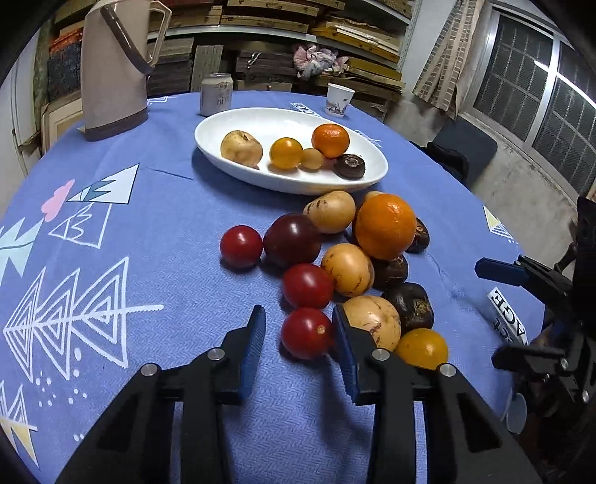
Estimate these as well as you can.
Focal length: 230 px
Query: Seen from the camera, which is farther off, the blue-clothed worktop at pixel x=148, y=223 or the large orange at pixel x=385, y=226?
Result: the blue-clothed worktop
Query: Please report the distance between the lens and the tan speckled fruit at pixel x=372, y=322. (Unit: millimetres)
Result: 117 millimetres
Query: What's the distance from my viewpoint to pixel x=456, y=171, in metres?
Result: 0.937 metres
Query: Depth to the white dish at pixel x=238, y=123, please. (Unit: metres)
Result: 0.309 metres
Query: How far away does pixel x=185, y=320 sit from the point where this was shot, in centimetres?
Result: 12.8 centimetres
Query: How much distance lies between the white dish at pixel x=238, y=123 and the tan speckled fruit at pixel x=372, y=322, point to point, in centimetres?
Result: 33.6 centimetres
